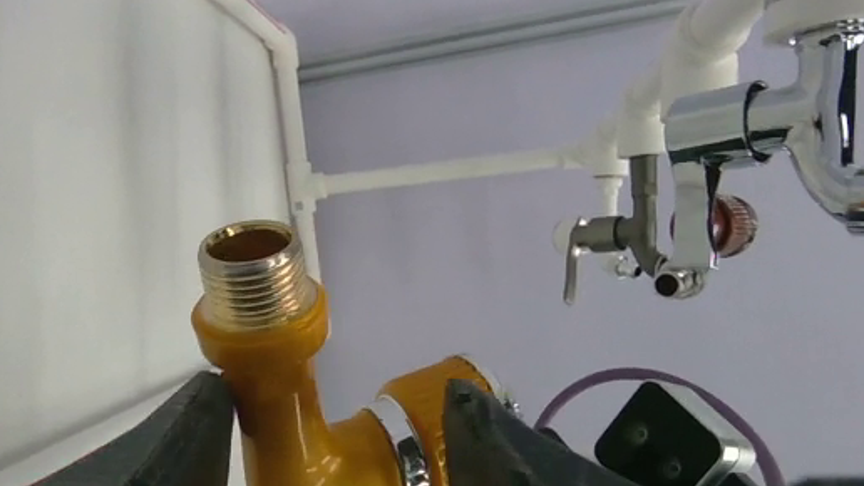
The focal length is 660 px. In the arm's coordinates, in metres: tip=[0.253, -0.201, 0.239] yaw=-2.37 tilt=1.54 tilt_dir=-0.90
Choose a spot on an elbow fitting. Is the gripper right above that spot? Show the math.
Elbow fitting: pixel (260, 315)
Going straight down, the gripper lands at: (316, 398)
Error right in the image ≈ -0.021 m
Error up in the image ≈ 0.010 m
Image right, in the arm's axes = (cos(yaw), sin(yaw)) = (cos(-2.37), sin(-2.37)) = (-0.717, -0.697)
Image up, in the arm's axes = (-sin(yaw), cos(yaw)) = (0.697, -0.717)
Move = error right × image right + error up × image up = -0.021 × (-0.717, -0.697) + 0.010 × (0.697, -0.717) = (0.022, 0.007) m
New position = tip + move = (0.253, -0.201) + (0.022, 0.007) = (0.275, -0.194) m
Distance to move = √(0.022² + 0.007²) = 0.023 m
Lined up (within 0.02 m)? 0.023 ≥ 0.02, so no
